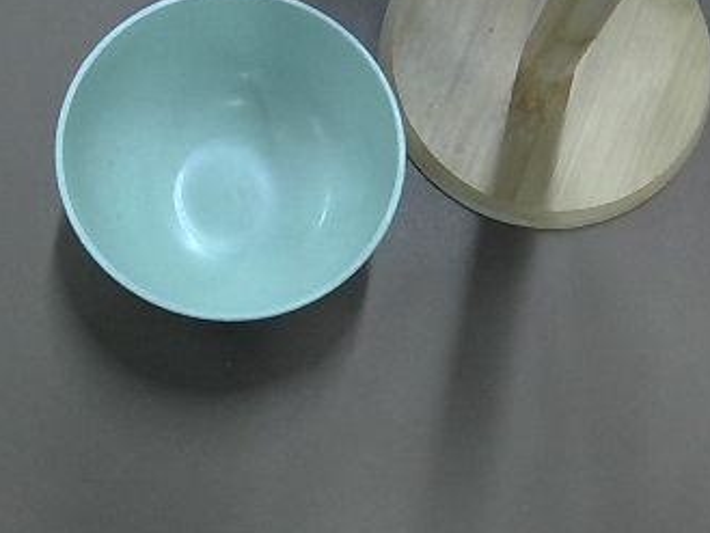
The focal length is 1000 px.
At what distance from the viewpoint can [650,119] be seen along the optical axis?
1.482 ft

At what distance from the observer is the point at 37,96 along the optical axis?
1.457 ft

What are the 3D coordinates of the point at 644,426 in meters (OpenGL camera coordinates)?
(0.124, -0.069, -0.429)

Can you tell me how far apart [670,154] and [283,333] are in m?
0.186

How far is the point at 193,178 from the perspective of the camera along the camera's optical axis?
1.410ft

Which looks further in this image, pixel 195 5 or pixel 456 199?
pixel 456 199

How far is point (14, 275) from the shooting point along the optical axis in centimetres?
42.4

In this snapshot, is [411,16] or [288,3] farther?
[411,16]

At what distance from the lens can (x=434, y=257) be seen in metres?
0.440

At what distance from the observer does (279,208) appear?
43.1 centimetres

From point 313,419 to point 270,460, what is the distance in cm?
2.5

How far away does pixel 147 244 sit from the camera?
40.8 cm

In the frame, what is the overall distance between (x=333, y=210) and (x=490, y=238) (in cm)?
7.4

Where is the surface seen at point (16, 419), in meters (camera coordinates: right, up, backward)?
(-0.142, -0.064, -0.409)

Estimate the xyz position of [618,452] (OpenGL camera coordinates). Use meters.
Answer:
(0.112, -0.079, -0.426)

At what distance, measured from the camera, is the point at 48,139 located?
17.31 inches

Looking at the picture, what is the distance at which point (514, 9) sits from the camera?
459 mm

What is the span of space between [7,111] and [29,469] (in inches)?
6.22

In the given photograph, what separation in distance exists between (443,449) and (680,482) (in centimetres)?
10.2

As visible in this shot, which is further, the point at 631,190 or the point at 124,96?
the point at 631,190

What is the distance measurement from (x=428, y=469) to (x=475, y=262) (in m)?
0.093
